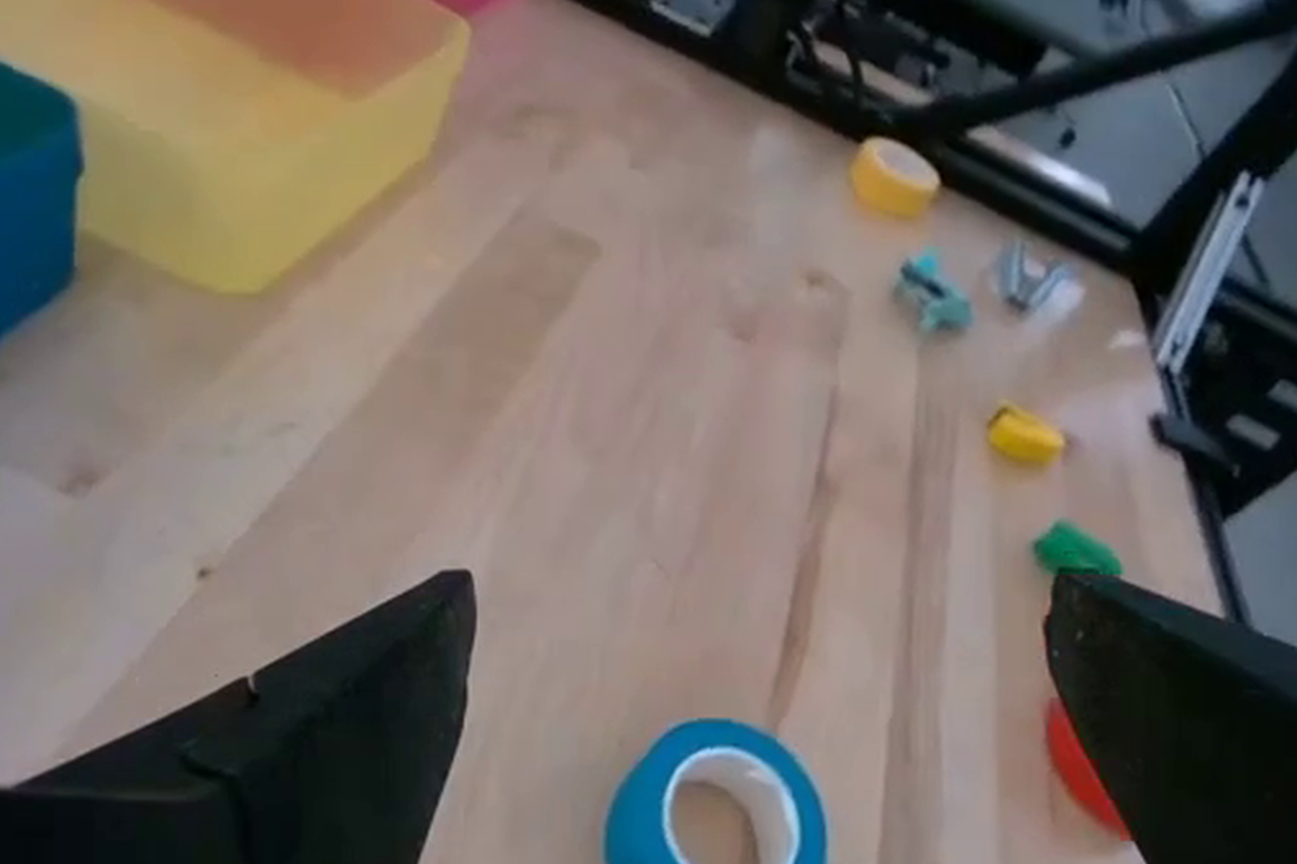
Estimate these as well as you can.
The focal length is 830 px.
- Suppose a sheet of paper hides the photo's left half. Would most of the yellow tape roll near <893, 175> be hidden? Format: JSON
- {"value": "no"}
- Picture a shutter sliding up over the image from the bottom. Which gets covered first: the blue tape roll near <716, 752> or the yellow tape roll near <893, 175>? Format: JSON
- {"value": "the blue tape roll"}
